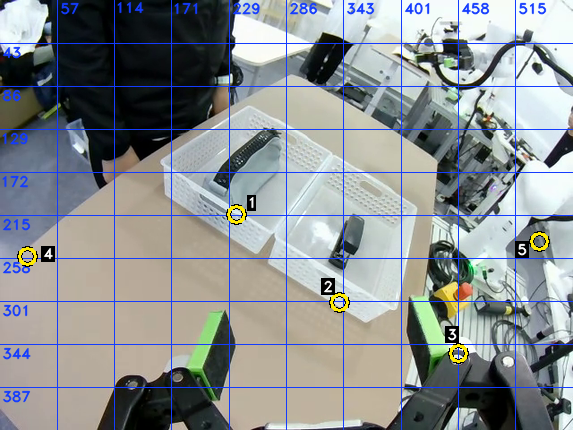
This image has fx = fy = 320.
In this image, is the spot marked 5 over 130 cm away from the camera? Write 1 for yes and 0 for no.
1
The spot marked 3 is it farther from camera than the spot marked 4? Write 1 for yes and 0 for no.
0
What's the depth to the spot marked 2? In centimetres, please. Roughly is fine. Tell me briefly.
50 cm.
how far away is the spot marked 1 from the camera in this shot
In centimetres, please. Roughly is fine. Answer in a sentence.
It's roughly 47 cm from the lens.
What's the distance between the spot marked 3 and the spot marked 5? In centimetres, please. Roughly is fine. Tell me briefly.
Roughly 448 cm in a straight line.
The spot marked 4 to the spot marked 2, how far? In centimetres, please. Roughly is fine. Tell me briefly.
Straight line: 49 cm.
